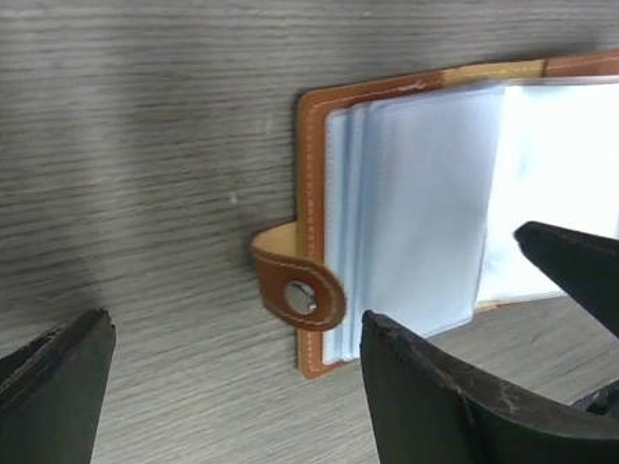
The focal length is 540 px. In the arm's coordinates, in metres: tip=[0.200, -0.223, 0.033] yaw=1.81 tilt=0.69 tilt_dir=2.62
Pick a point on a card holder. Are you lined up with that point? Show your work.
Card holder: at (301, 290)
Spot straight below the gripper: (200, 292)
Offset right in the image ≈ 0.017 m
Offset up in the image ≈ 0.009 m
Image right, in the arm's axes = (cos(yaw), sin(yaw)) = (cos(1.81), sin(1.81)) = (-0.237, 0.972)
Image up, in the arm's axes = (-sin(yaw), cos(yaw)) = (-0.972, -0.237)
Move = offset right × image right + offset up × image up = 0.017 × (-0.237, 0.972) + 0.009 × (-0.972, -0.237) = (-0.013, 0.014) m
Goal = tip + move = (0.200, -0.223) + (-0.013, 0.014) = (0.187, -0.209) m
Distance to move = √((-0.013)² + 0.014²) = 0.019 m
Lined up (within 0.02 m)? 0.019 < 0.02, so yes
